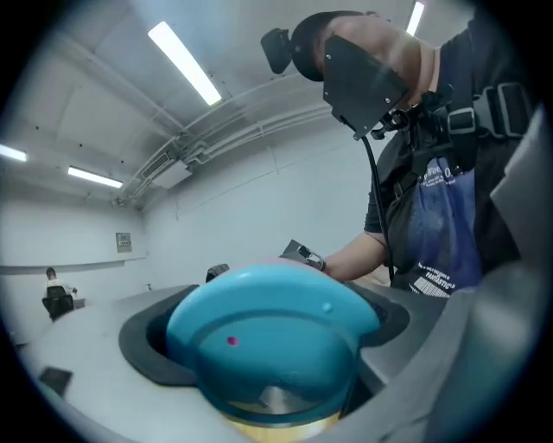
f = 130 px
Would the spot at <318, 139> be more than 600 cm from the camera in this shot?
No
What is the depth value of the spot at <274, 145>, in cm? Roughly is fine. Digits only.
298
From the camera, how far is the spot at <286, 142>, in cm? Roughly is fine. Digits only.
293
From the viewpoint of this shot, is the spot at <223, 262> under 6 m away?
Yes
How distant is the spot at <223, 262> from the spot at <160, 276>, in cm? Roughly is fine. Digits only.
286
